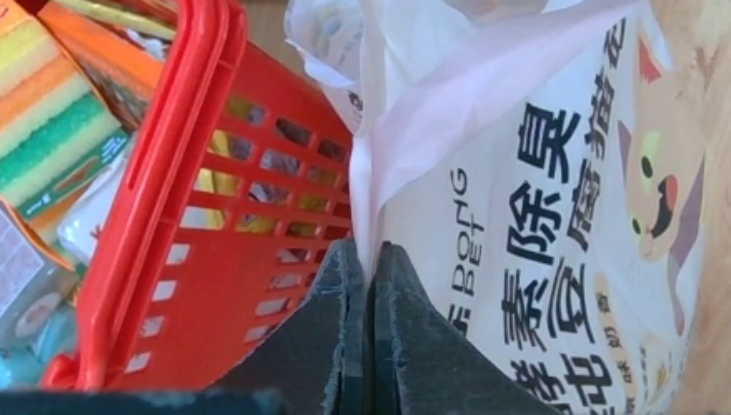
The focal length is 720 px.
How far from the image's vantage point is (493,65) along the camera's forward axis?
18.0cm

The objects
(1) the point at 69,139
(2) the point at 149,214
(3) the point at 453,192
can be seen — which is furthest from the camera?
(1) the point at 69,139

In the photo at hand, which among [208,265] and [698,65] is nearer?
[208,265]

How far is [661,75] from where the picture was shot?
29.0cm

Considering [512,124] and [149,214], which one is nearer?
[512,124]

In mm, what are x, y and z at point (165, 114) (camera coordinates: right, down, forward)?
(-63, -30, 227)

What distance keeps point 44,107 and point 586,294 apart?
283mm

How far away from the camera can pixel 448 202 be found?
185 mm

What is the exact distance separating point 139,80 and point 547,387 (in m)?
0.232

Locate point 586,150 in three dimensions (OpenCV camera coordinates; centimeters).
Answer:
(7.2, -1.9, 23.2)

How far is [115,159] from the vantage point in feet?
1.274

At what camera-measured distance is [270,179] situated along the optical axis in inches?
12.65

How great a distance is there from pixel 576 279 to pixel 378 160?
10.7 centimetres

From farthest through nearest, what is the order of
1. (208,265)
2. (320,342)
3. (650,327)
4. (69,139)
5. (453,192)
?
1. (69,139)
2. (208,265)
3. (650,327)
4. (453,192)
5. (320,342)

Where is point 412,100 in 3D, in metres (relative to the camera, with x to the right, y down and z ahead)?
(0.011, -0.025, 0.165)

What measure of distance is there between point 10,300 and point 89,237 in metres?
0.136

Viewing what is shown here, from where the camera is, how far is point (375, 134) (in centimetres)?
15.7

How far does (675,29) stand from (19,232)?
1.325 feet

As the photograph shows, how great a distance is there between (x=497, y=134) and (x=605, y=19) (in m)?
0.043

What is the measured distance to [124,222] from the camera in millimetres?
231

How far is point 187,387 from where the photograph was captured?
329mm

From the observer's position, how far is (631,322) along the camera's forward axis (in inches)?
10.30

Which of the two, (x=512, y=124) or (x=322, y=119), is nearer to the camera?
(x=512, y=124)
